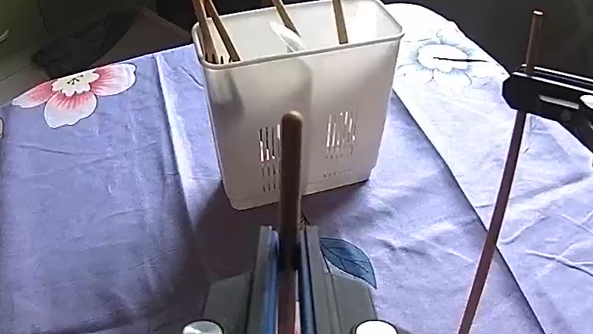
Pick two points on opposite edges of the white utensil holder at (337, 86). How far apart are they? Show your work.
Physical size ≈ 13.5 cm
Edge pixels: (209, 117), (392, 78)
Apparent size = √((392 − 209)² + (117 − 78)²) = 187 px
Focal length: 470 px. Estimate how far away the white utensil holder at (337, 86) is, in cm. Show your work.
Depth = focal length × physical size ÷ apparent size = 470 × 13.5 ÷ 187 = 33.9 cm
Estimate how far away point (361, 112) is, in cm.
35.7
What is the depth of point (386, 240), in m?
0.38
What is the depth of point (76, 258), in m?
0.36
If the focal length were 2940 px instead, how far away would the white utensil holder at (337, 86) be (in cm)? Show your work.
Depth = focal length × physical size ÷ apparent size = 2940 × 13.5 ÷ 187 = 212.2 cm
